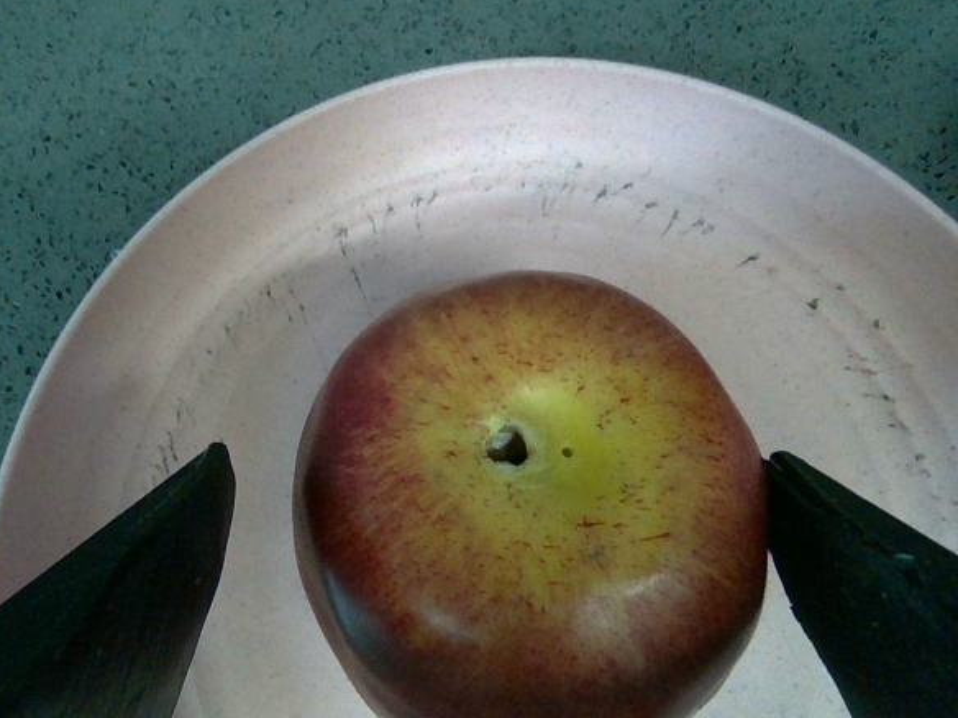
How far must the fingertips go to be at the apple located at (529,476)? ~2.2 centimeters
